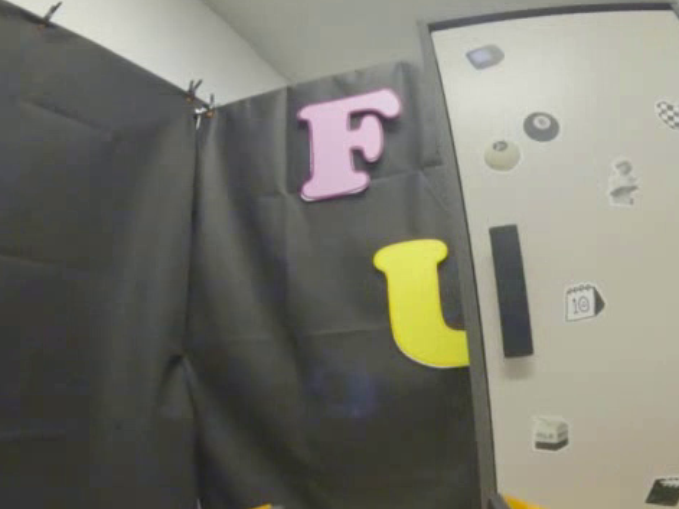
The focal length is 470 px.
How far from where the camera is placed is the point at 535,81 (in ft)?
1.661

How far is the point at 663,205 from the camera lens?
39.6cm

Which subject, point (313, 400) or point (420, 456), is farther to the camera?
point (313, 400)

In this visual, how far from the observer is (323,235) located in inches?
46.15

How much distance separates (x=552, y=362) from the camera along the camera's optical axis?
424 millimetres

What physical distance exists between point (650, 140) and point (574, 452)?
1.299ft

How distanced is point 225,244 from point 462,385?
0.749 meters

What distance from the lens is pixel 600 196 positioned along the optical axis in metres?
0.435

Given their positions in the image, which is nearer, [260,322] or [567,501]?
[567,501]

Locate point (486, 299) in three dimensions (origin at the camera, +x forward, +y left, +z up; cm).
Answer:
(47.8, -15.9, -5.5)

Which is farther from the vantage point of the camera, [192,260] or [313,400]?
[192,260]

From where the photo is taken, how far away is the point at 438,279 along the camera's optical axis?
1015 millimetres

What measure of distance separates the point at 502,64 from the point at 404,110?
71.2cm

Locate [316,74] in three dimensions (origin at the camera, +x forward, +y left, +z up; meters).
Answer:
(3.143, 0.193, 1.496)

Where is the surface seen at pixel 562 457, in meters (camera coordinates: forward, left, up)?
(0.394, -0.228, -0.240)

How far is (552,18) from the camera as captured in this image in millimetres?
515

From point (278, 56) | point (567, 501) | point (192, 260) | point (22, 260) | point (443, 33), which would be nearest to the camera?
point (567, 501)

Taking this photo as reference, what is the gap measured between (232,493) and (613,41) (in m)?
1.344

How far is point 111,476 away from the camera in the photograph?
2.722 ft

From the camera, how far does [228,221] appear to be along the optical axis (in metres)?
1.277

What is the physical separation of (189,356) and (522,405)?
3.192 ft

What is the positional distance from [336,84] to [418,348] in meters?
0.927

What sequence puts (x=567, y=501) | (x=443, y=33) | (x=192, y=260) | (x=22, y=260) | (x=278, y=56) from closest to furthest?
(x=567, y=501), (x=443, y=33), (x=22, y=260), (x=192, y=260), (x=278, y=56)
